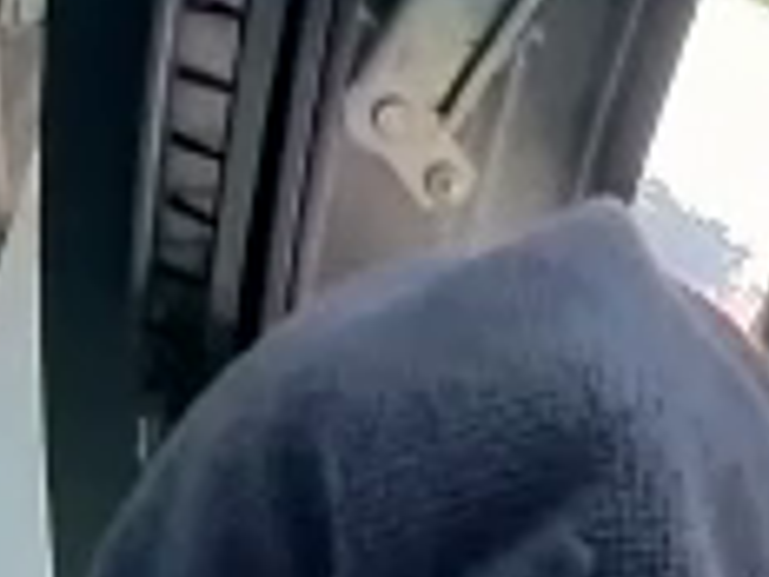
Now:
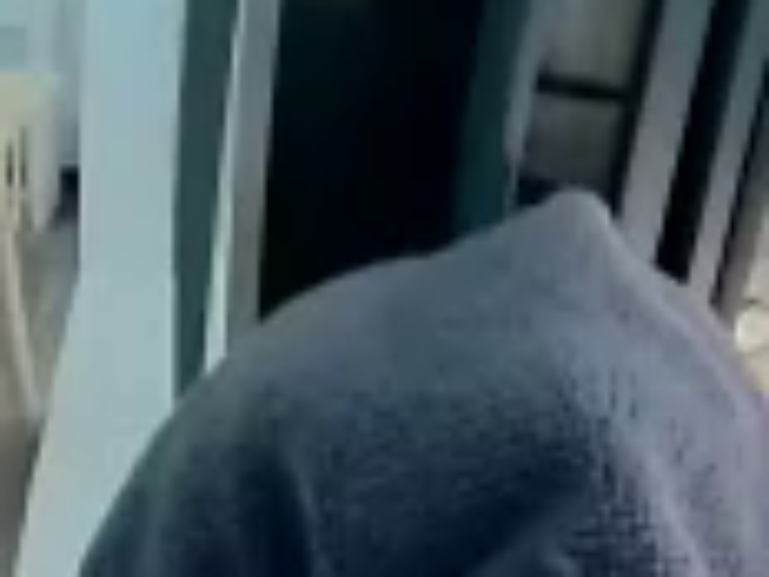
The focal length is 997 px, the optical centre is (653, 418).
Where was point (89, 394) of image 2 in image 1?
hidden
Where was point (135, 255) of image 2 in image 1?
hidden
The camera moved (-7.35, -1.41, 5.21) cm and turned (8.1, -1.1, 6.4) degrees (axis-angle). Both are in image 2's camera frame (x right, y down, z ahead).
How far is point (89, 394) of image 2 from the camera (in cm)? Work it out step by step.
Same point in image 1: hidden, so can't triangulate
Estimated depth ≈ 179.9 cm
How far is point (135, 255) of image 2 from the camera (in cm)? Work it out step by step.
Same point in image 1: hidden, so can't triangulate
Estimated depth ≈ 226.9 cm
